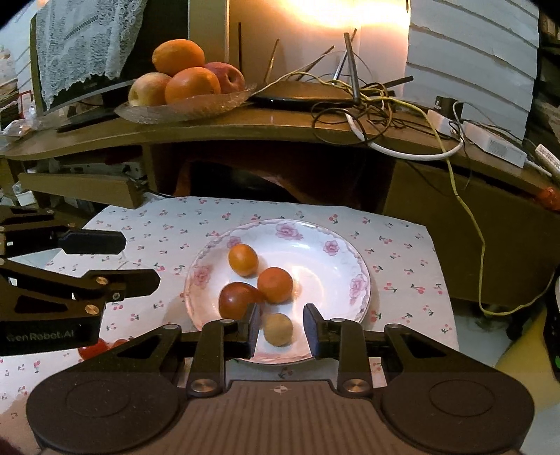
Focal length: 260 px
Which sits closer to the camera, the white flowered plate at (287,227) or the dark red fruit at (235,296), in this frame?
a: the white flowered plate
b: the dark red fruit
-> b
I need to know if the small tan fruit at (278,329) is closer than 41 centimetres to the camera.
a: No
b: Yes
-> b
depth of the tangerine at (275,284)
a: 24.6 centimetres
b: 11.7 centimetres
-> a
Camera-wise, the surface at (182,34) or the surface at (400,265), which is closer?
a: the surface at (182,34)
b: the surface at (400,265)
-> b
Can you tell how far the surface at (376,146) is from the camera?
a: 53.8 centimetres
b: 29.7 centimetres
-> b
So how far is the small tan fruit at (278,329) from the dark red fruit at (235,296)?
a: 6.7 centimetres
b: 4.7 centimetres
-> b
